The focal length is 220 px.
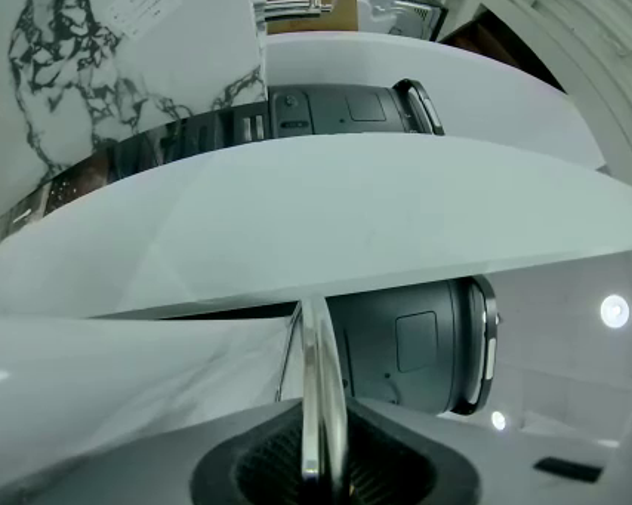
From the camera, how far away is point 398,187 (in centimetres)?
29.3

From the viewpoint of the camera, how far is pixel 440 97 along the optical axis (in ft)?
3.159

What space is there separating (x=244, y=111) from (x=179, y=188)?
1.825ft

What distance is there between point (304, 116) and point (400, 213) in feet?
2.013

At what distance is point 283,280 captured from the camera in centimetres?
25.7

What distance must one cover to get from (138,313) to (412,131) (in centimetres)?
91.1

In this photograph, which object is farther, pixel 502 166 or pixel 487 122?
pixel 487 122

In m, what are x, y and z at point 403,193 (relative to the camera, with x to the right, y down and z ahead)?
(0.117, -0.083, 0.290)

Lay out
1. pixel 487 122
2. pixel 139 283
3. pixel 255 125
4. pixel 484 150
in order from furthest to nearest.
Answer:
pixel 487 122
pixel 255 125
pixel 484 150
pixel 139 283

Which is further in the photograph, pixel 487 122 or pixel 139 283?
pixel 487 122

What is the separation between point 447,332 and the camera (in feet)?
1.774

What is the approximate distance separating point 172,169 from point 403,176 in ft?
1.090

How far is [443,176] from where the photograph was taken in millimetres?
300

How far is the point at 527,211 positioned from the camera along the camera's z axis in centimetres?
29.2

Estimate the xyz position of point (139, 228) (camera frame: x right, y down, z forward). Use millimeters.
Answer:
(-245, -39, 272)

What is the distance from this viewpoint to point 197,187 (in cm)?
29.0

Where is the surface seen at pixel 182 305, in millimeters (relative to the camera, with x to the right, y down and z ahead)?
(-165, 62, 248)

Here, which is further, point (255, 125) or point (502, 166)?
point (255, 125)

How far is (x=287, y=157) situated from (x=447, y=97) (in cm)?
119.5

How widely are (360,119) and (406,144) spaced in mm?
509

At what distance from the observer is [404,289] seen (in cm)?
55.4

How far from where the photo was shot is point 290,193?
28.8cm

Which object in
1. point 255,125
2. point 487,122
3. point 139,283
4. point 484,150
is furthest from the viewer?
point 487,122
